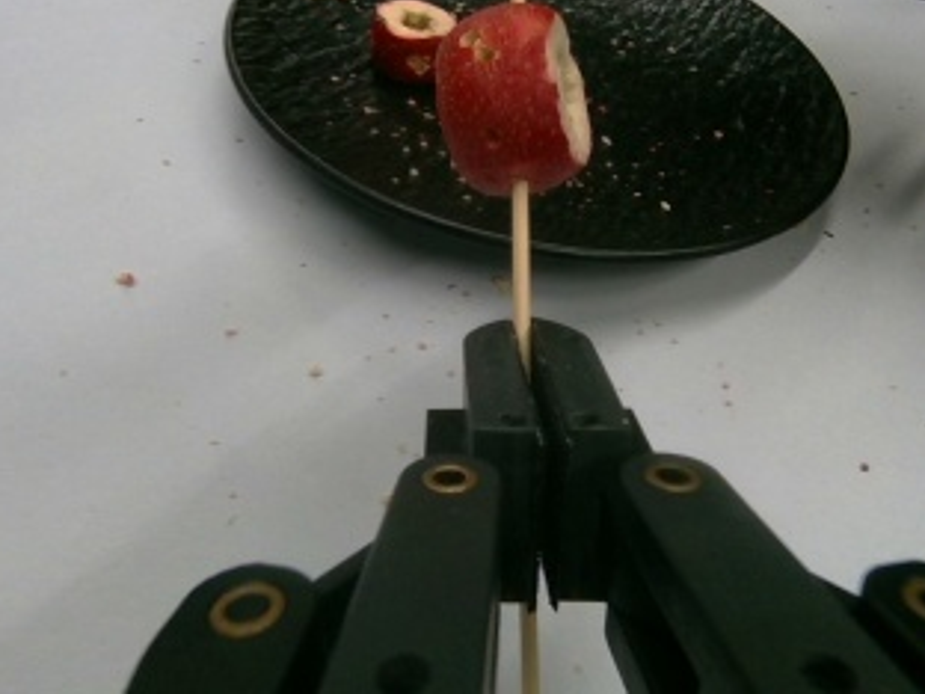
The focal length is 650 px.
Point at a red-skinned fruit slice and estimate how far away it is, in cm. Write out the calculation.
Location: (511, 111)
Edge pixels: (440, 109), (581, 89)
Size in the image = √((581 - 440)² + (109 - 89)²) = 142 px
True size ≈ 2.0 cm
Distance from the camera = focal length × true size / size in the image = 650 × 2.0 / 142 = 9.2 cm
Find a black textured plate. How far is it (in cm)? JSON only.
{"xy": [718, 114], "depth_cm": 22.5}
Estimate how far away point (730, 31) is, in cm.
25.3
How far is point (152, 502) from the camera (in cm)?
13.0
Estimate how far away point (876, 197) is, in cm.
22.7
